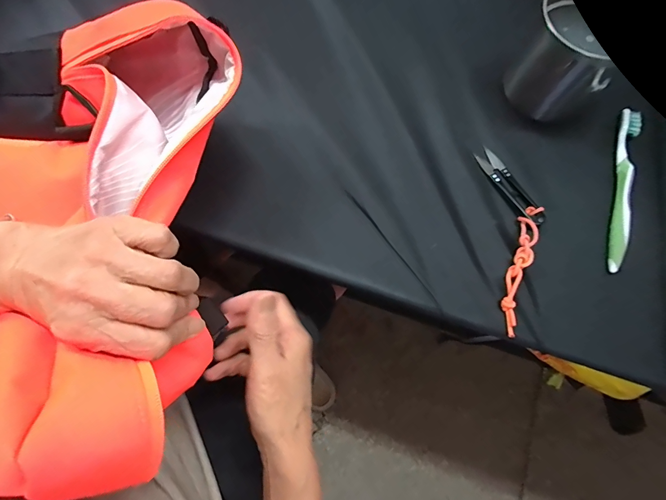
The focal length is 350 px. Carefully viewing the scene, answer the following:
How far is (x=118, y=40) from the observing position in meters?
0.269

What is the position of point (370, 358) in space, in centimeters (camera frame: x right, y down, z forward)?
(11.3, 32.4, 103.6)

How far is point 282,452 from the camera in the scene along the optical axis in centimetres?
25.1

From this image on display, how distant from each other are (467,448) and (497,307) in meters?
0.848

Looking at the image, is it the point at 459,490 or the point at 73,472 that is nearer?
the point at 73,472

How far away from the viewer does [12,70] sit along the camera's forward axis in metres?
0.300

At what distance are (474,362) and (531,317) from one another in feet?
2.492

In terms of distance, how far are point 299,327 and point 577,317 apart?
0.861 ft

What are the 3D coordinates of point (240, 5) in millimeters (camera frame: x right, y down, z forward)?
(-154, -407, 575)

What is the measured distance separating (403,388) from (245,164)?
0.866 meters

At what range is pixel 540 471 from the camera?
95.2 centimetres

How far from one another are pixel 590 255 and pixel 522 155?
129 millimetres

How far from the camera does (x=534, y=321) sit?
327mm

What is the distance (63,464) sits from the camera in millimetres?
156

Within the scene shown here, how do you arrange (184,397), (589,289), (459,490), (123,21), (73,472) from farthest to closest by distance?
(459,490) → (184,397) → (589,289) → (123,21) → (73,472)

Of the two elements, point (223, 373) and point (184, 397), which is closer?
point (223, 373)

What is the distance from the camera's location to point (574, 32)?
0.340 m

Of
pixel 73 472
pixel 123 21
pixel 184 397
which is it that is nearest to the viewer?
pixel 73 472

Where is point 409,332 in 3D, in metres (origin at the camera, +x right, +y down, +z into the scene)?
(0.231, 0.252, 1.049)

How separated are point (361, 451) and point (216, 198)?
35.05 inches

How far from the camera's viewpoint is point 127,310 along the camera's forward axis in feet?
0.627

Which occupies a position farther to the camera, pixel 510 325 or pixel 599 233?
pixel 599 233

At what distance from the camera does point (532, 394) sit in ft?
3.203
